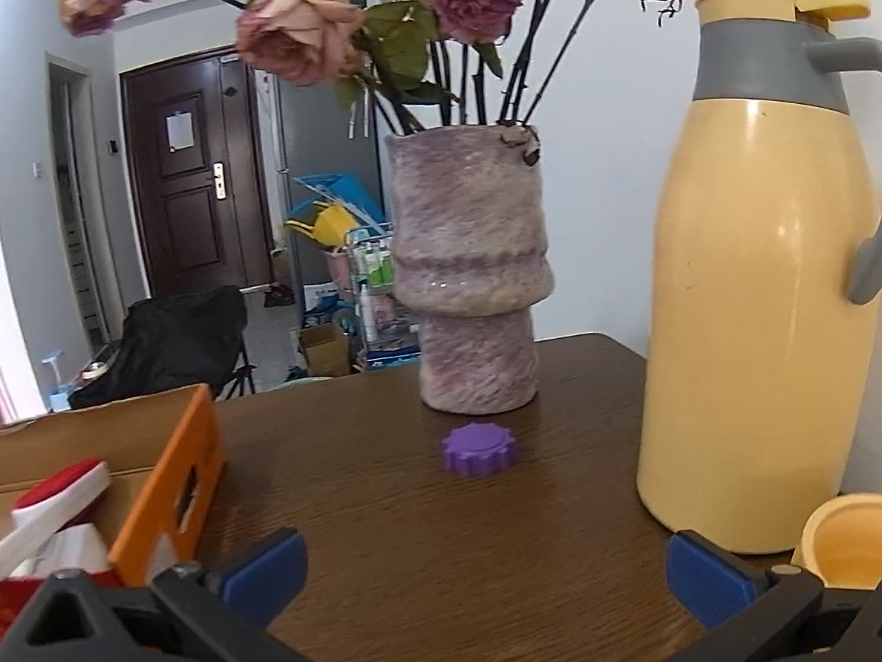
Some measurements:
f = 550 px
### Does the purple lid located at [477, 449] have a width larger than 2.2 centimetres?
Yes

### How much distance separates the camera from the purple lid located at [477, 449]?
Approx. 402 millimetres

